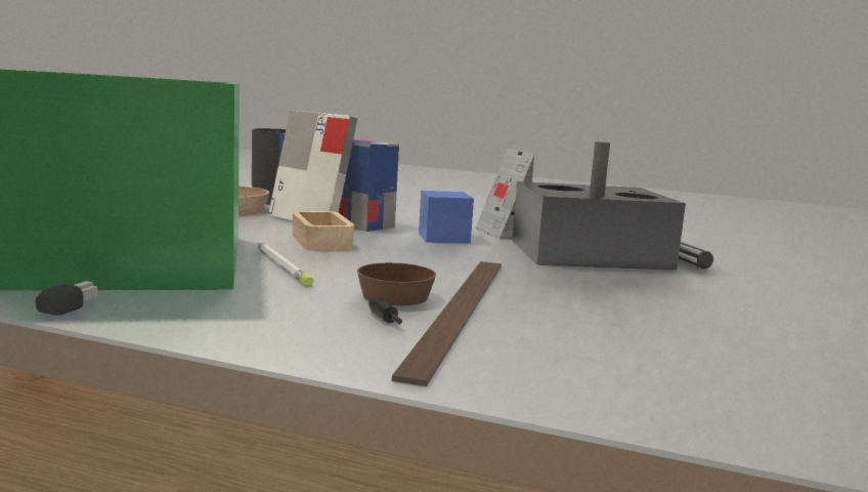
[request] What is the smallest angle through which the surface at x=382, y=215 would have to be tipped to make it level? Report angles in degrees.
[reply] 90 degrees.
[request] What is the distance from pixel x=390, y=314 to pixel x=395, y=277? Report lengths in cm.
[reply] 8.6 centimeters.
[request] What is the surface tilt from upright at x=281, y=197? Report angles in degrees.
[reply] 14 degrees.
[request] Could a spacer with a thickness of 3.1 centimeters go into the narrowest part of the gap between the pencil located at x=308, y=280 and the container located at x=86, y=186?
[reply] No.
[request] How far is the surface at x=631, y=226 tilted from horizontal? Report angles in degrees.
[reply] 90 degrees.
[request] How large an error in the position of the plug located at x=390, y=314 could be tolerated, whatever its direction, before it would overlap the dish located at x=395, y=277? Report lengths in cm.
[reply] 1.1 centimeters.
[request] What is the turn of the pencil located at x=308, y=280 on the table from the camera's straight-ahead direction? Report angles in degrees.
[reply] 30 degrees.
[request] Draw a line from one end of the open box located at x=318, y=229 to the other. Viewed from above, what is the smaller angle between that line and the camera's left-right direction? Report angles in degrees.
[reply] 69 degrees.
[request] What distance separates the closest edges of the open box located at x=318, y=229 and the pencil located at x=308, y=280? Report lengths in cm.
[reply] 3.4 centimeters.
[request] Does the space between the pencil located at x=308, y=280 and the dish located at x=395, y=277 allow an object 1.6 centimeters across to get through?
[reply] Yes.
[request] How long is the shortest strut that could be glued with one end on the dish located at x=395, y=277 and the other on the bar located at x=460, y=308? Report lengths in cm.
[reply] 1.5 centimeters.
